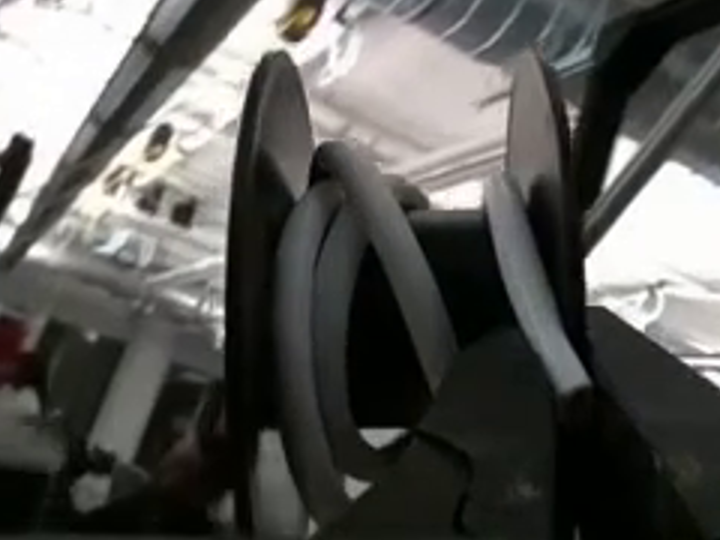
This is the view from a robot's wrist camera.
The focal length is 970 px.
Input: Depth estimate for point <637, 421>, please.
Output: 7.5 centimetres.
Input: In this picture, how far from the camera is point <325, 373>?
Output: 11.5 centimetres.
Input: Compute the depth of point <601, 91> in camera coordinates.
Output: 88.5 centimetres.
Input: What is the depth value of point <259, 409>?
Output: 11.6 centimetres.
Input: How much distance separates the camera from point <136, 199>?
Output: 556.4 centimetres.
